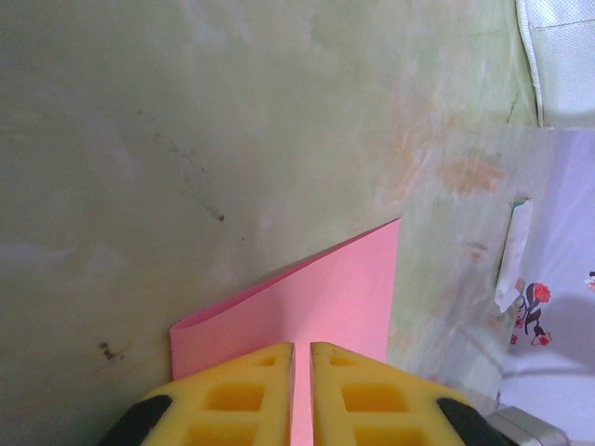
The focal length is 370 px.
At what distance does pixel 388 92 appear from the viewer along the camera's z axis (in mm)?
113

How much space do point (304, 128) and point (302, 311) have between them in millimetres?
50

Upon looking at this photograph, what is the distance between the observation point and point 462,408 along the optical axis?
0.061m

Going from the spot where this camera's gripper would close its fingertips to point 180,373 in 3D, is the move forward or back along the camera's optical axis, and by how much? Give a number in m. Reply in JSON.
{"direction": "back", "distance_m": 0.022}

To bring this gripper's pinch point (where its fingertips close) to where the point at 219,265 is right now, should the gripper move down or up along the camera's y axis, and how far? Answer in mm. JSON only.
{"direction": "up", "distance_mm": 21}

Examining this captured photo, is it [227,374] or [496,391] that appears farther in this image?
[496,391]

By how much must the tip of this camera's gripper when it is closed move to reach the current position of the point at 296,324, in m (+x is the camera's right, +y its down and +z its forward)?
(-0.001, -0.002, 0.006)

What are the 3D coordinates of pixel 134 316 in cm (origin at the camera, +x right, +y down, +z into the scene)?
(-2.8, 1.6, 6.3)

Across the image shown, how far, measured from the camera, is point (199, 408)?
0.201 ft

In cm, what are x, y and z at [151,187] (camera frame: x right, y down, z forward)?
(-2.4, -0.6, 6.0)

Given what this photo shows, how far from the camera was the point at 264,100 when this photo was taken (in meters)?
0.076

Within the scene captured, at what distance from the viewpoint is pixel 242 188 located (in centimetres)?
7.6

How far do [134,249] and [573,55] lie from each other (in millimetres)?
279

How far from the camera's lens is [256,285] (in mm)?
85

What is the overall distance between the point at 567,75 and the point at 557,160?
0.363m

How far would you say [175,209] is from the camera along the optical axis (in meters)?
0.065

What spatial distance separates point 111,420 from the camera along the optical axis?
6.4 cm

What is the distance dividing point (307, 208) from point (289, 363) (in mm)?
38

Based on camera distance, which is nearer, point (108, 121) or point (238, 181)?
point (108, 121)

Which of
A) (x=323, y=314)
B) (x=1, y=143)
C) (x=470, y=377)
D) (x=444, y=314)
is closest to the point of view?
(x=1, y=143)

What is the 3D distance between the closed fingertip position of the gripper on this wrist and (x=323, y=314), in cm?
1.7

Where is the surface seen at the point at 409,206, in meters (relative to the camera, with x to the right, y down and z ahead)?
(0.045, -0.006, 0.146)

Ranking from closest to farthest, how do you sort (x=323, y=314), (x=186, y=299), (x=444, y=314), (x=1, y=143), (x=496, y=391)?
1. (x=1, y=143)
2. (x=186, y=299)
3. (x=323, y=314)
4. (x=444, y=314)
5. (x=496, y=391)

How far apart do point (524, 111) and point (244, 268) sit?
0.961 feet

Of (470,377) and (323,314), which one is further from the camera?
(470,377)

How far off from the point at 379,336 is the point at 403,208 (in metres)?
0.054

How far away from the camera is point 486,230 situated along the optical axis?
265 millimetres
